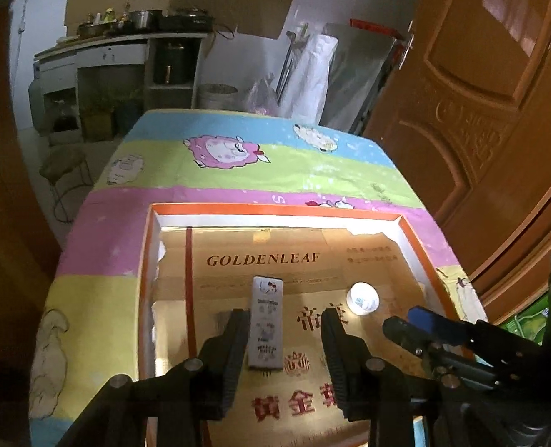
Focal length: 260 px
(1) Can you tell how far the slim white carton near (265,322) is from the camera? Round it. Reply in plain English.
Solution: About 18 cm from the camera.
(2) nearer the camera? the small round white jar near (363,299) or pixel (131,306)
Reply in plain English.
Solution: Pretty sure it's pixel (131,306).
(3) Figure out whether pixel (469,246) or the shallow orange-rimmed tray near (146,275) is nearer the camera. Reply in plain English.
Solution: The shallow orange-rimmed tray near (146,275) is nearer.
